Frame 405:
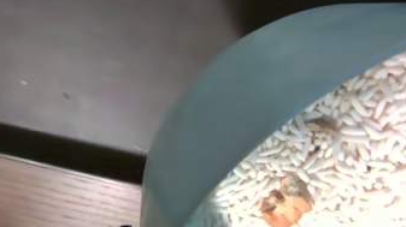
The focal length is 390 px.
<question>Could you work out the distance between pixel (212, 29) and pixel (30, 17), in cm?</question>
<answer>9.2 centimetres</answer>
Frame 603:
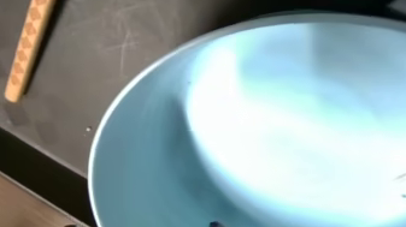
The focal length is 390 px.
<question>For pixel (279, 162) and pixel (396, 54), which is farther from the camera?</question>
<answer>pixel (279, 162)</answer>
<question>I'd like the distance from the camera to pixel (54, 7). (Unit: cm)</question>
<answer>14.0 centimetres</answer>
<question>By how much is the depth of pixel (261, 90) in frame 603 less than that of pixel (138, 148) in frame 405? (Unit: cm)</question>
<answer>8.6 centimetres</answer>
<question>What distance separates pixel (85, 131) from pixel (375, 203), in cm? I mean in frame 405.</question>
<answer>14.5 centimetres</answer>
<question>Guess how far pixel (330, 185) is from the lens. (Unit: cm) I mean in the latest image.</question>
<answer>14.7 centimetres</answer>
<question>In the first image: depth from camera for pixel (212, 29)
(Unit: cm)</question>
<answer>19.7 centimetres</answer>
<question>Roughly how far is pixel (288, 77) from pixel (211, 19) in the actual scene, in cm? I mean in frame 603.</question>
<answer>3.1 centimetres</answer>
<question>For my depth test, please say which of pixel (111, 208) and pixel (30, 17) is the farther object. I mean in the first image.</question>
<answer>pixel (111, 208)</answer>
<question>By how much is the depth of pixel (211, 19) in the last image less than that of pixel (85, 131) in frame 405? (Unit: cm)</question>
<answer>8.2 centimetres</answer>
